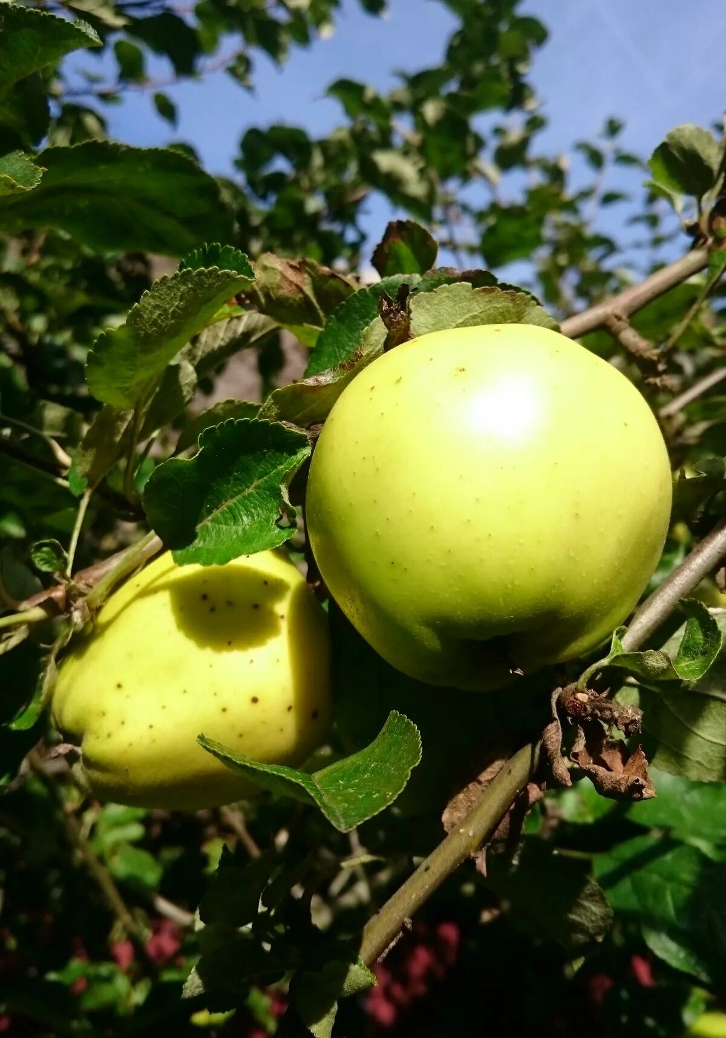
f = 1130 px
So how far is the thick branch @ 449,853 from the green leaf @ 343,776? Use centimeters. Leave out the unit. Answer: 3.1
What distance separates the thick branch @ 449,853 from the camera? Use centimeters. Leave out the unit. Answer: 24.2
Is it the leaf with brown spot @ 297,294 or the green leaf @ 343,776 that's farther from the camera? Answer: leaf with brown spot
